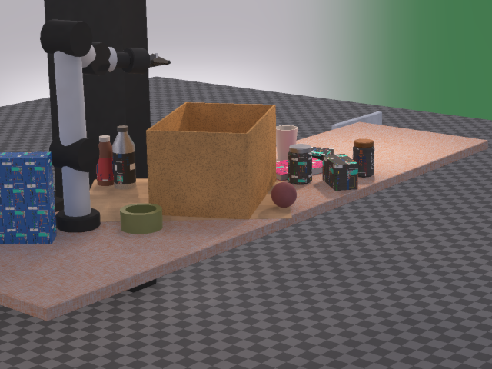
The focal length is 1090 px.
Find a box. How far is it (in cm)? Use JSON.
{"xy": [340, 171], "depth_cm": 297.5}
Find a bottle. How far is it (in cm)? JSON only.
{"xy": [124, 160], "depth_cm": 300.5}
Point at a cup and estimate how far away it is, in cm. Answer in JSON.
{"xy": [285, 140], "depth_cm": 327.4}
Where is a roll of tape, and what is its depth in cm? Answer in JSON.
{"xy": [141, 218], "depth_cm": 262.2}
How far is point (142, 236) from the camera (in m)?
2.615
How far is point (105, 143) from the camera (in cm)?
304.7
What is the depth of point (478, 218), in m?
5.163
